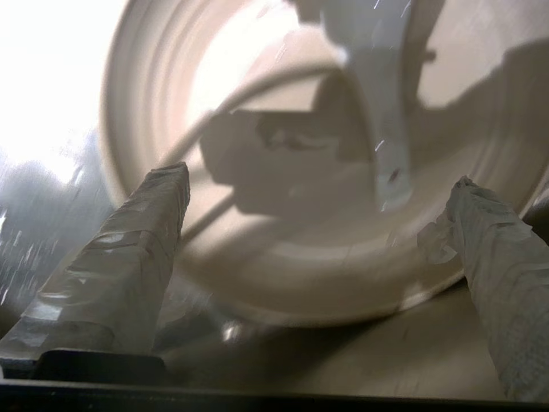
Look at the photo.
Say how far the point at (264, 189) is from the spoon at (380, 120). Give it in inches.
It's about 2.6in.
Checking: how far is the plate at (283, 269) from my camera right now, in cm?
The plate at (283, 269) sits about 20.4cm away.
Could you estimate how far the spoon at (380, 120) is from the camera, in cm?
Maybe 18.0cm.
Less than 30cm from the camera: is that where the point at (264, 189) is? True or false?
True
